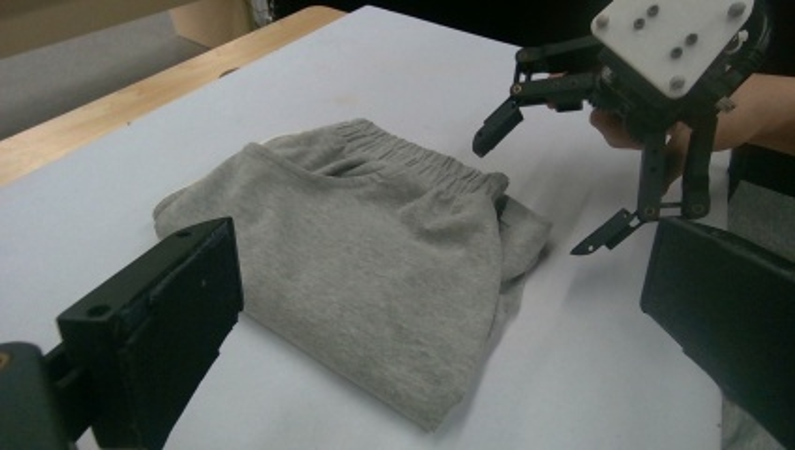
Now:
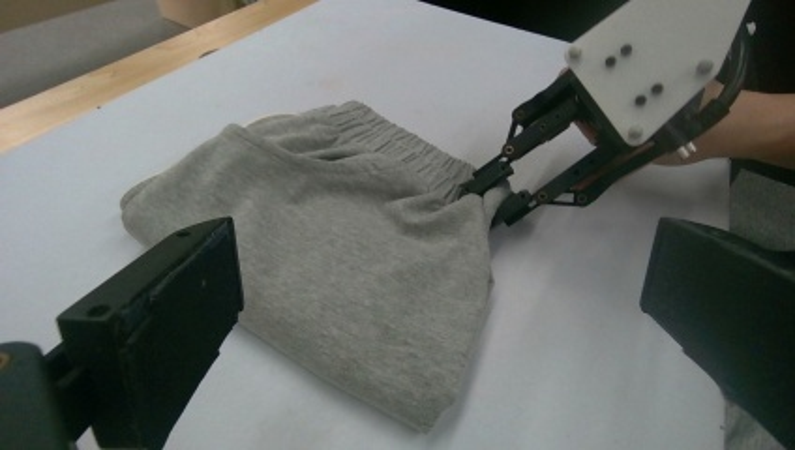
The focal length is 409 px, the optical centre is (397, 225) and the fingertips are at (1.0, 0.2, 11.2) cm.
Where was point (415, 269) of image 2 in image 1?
[426, 275]
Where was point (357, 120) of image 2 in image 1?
[360, 133]
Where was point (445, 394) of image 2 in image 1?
[453, 392]
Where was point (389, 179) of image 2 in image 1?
[394, 183]
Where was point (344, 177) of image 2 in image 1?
[355, 190]
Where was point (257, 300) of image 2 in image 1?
[281, 302]
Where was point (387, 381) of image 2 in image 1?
[400, 377]
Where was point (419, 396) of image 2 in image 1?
[429, 392]
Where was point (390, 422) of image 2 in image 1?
[401, 417]
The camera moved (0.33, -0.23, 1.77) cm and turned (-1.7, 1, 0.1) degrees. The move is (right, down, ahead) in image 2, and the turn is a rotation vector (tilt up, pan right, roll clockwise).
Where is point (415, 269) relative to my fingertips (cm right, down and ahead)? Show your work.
In image 1: (426, 275)
Lens distortion: small
Without the rotation = (426, 275) rotated by (1.7, -1, -0.1) degrees = (419, 263)
Shift in y = 263 - 269 = -6 px, too small to triangulate
Depth ≈ 22.7 cm
Right of the camera = (x - centre x) * depth / focal length = (415 - 397) * 22.7 / 409 = 1.0 cm
Down from the camera = (y - centre y) * depth / focal length = (269 - 225) * 22.7 / 409 = 2.4 cm
Offset = (right, down, depth) - fingertips = (1.0, 2.4, 22.7) - (1.0, 0.2, 11.2) = (0.0, 2.2, 11.5) cm
If I closed now, would that point be between the fingertips? no
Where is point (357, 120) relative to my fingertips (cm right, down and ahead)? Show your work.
In image 1: (360, 133)
Lens distortion: small
Without the rotation = (360, 133) rotated by (1.7, -1, -0.1) degrees = (352, 120)
Shift in x = 352 - 357 = -5 px, too small to triangulate
Depth ≈ 30.2 cm
Right of the camera = (x - centre x) * depth / focal length = (357 - 397) * 30.2 / 409 = -3.0 cm
Down from the camera = (y - centre y) * depth / focal length = (120 - 225) * 30.2 / 409 = -7.8 cm
Offset = (right, down, depth) - fingertips = (-3.0, -7.8, 30.2) - (1.0, 0.2, 11.2) = (-4.0, -8.0, 19.0) cm
If I closed now, would that point be between the fingertips? no
